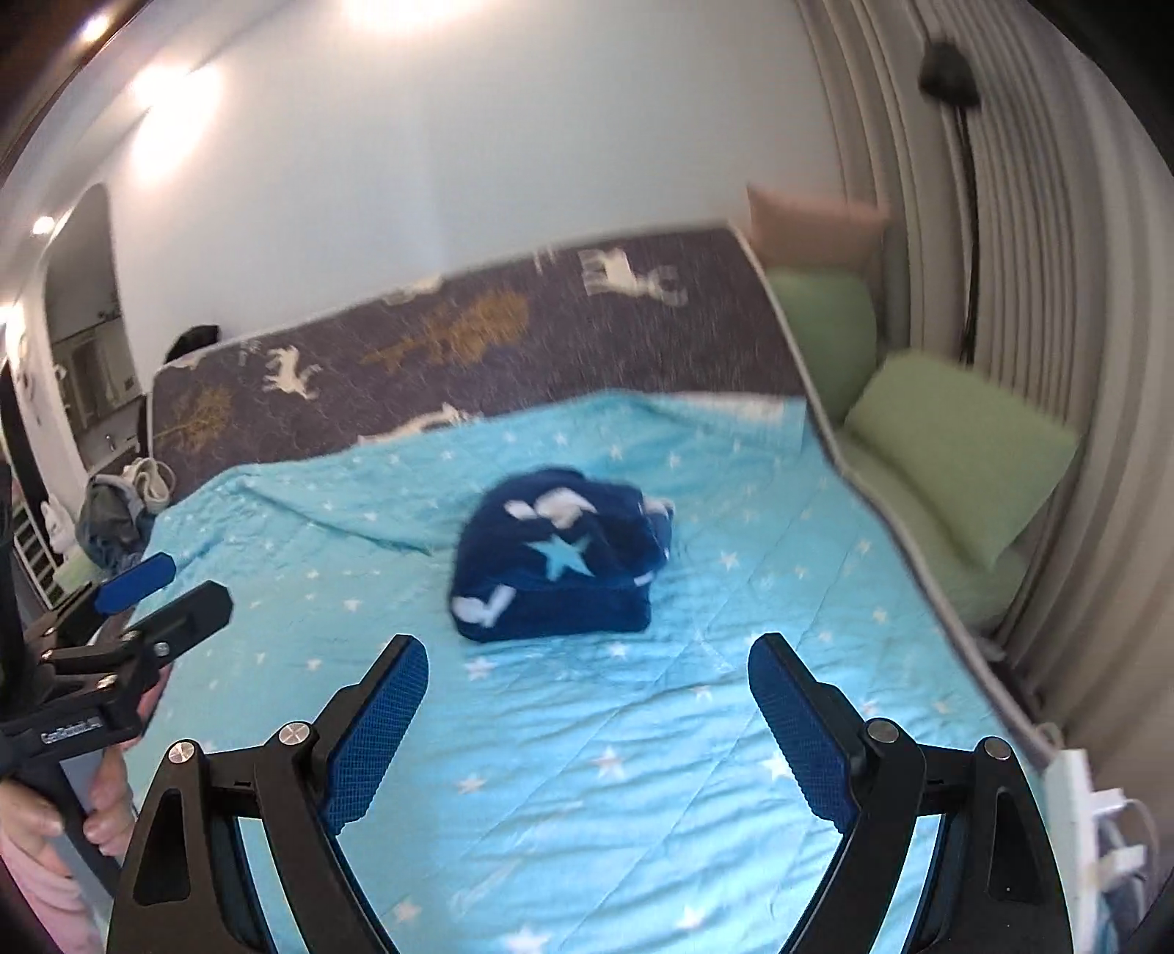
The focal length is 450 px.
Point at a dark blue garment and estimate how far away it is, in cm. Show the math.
Pixel: (556, 551)
Endpoints: (456, 555), (668, 555)
Size in the image = 668 - 456 = 212 px
Actual size: about 18.3 cm
Depth = focal length * actual size / size in the image = 450 * 18.3 / 212 = 38.8 cm
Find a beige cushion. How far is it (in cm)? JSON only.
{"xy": [792, 233], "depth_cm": 87.3}
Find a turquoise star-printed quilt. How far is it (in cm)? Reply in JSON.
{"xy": [593, 793], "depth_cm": 26.9}
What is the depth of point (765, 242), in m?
0.926
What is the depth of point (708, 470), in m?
0.771
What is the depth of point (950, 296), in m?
0.741
